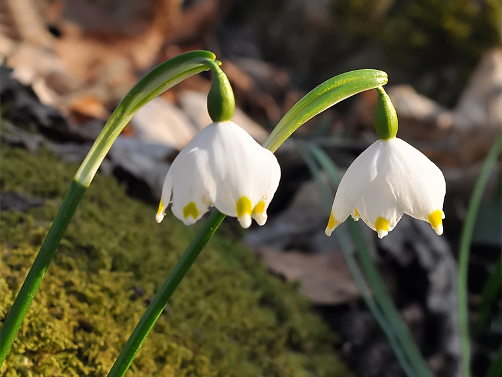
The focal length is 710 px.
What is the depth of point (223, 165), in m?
0.144
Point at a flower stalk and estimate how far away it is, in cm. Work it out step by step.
Position in the image: (271, 143)
Endpoints: (110, 374), (366, 69)
Size in the image = √((366 - 110)² + (374 - 69)²) = 398 px
Physical size ≈ 8.6 cm
Depth = focal length × physical size / size in the image = 710 × 8.6 / 398 = 15.3 cm
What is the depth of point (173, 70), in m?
0.153
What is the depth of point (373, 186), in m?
0.155
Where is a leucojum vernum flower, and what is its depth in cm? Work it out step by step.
Position in the image: (221, 168)
Endpoints: (193, 223), (226, 77)
Size in the image = √((226 - 193)² + (223 - 77)²) = 150 px
Physical size ≈ 3.0 cm
Depth = focal length × physical size / size in the image = 710 × 3.0 / 150 = 14.2 cm
